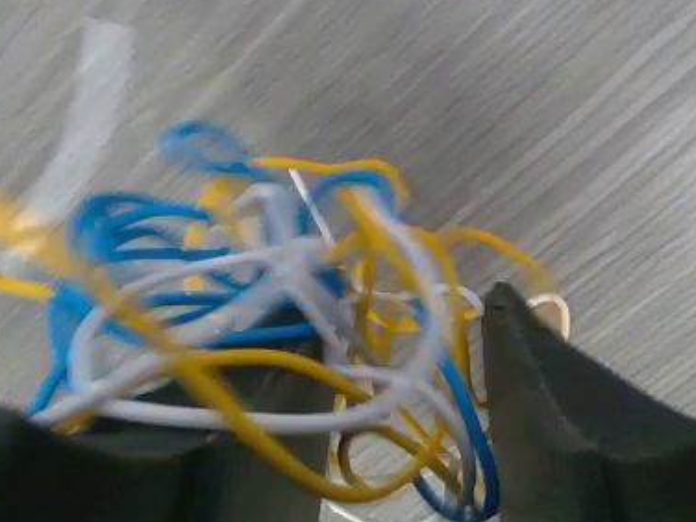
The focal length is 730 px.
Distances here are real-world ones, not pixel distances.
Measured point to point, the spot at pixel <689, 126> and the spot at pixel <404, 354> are 9 centimeters apart.
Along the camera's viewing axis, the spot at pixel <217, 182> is 21 centimeters out.
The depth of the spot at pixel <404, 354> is 19 centimeters.
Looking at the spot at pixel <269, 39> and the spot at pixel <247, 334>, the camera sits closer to the spot at pixel <247, 334>.
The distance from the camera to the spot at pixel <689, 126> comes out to 17 centimeters.
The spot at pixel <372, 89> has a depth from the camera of 19 centimeters.
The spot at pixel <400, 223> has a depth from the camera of 19 centimeters.
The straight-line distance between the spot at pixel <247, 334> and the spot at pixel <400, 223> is 9 centimeters.
